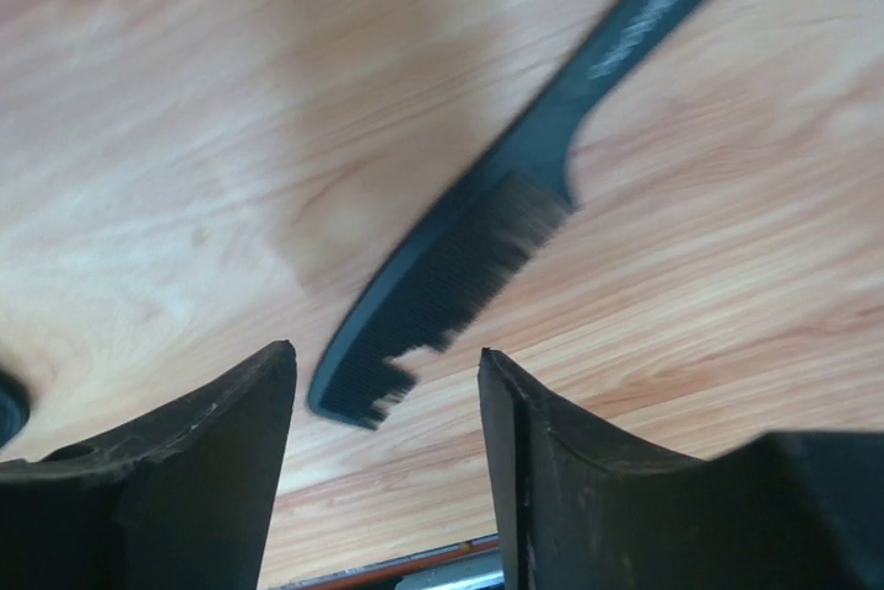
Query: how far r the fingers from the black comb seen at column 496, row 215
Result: 5 centimetres
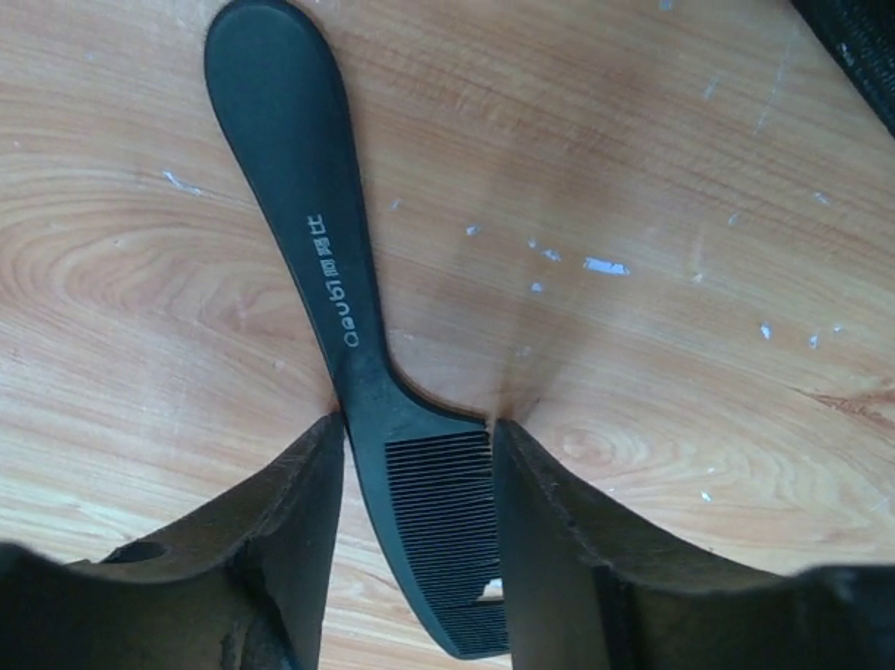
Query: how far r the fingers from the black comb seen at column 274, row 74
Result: 8 centimetres
